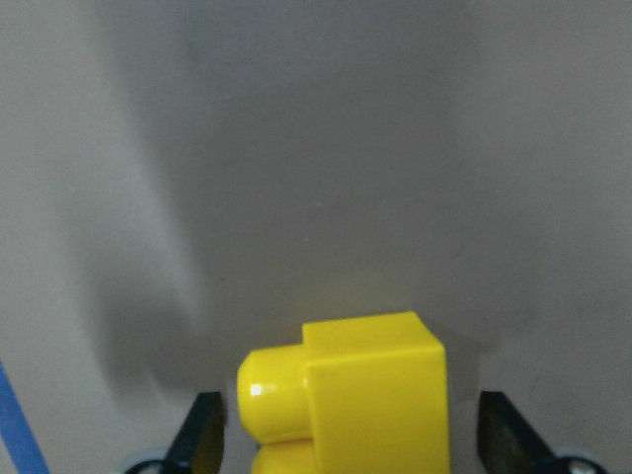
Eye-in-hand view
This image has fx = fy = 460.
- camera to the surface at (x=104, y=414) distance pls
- 15.2 centimeters
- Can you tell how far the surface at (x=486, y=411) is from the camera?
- 13.9 centimeters
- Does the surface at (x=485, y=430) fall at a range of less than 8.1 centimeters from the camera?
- nope
